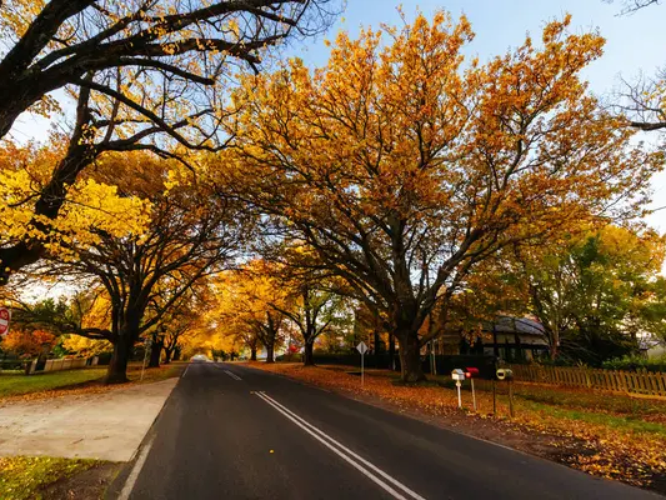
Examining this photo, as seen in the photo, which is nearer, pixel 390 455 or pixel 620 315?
pixel 390 455

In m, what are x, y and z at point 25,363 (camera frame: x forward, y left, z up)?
(26.91, 24.83, -9.13)

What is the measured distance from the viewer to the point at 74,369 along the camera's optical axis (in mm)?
32764

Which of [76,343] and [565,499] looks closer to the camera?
[565,499]

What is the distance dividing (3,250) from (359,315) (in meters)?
26.3

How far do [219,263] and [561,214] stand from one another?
16.7 meters

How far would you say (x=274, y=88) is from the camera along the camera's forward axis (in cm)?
980

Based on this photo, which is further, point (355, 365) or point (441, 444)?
point (355, 365)

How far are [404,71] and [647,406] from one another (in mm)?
14710

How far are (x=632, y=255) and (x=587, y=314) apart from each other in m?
4.56

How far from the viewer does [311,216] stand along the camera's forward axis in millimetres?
13872

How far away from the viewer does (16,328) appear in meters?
17.4

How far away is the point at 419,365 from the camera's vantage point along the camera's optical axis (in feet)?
57.4

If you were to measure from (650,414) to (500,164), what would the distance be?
9.96 m

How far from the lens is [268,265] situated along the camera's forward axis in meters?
19.4

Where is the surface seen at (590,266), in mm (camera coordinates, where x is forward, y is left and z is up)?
(19682, -14866, -972)

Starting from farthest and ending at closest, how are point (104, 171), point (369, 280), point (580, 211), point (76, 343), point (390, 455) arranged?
1. point (76, 343)
2. point (369, 280)
3. point (104, 171)
4. point (580, 211)
5. point (390, 455)

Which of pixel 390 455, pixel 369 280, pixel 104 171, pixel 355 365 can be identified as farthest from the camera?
pixel 355 365

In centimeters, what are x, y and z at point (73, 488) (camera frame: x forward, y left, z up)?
(458, 357, -327)

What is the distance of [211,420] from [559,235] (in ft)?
44.6

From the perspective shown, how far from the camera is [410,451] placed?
6517 millimetres

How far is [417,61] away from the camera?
11287 millimetres

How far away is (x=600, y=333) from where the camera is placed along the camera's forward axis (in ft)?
69.1
